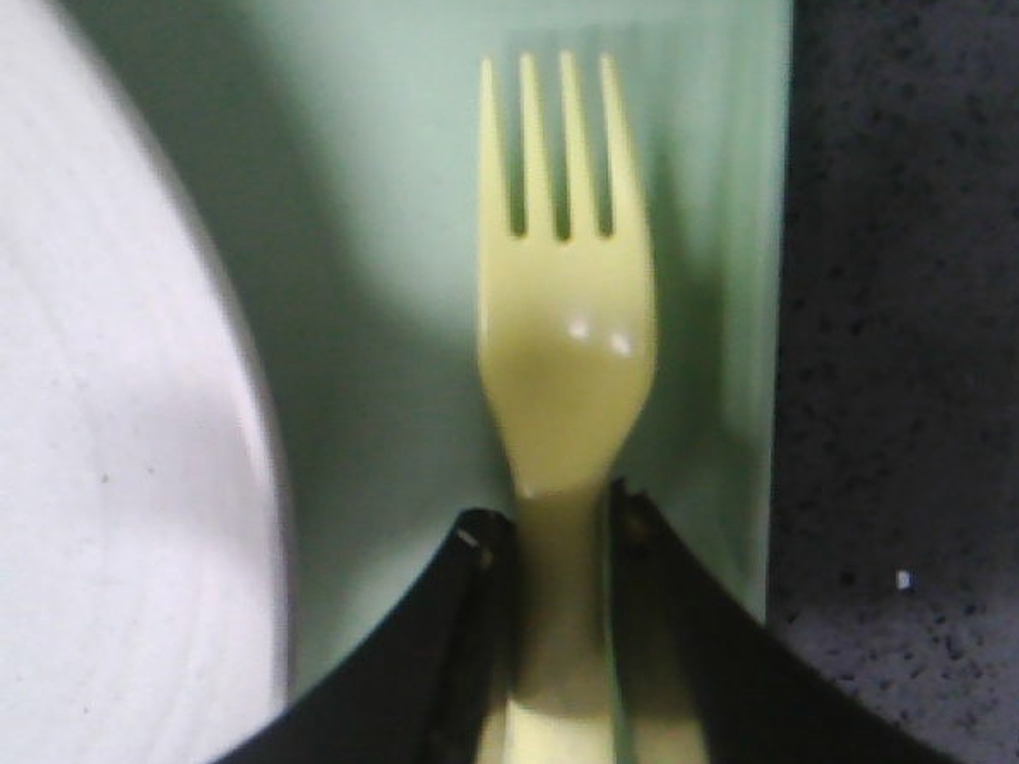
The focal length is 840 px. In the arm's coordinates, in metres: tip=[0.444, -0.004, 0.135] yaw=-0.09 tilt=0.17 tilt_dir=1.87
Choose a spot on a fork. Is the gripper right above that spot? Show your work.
Fork: pixel (566, 334)
Going straight down, the gripper lands at: (564, 571)
Offset right in the picture ≈ 0.001 m
Offset up in the picture ≈ 0.033 m
Picture right, in the arm's axes = (cos(yaw), sin(yaw)) = (cos(-0.09), sin(-0.09)) = (0.996, -0.090)
Picture up, in the arm's axes = (-sin(yaw), cos(yaw)) = (0.090, 0.996)
Move = offset right · picture right + offset up · picture up = 0.001 · (0.996, -0.090) + 0.033 · (0.090, 0.996) = (0.004, 0.033) m
Goal = tip + move = (0.444, -0.004) + (0.004, 0.033) = (0.448, 0.029) m
Length of the move = √(0.004² + 0.033²) = 0.033 m
Lined up (within 0.02 m)? 0.033 ≥ 0.02, so no
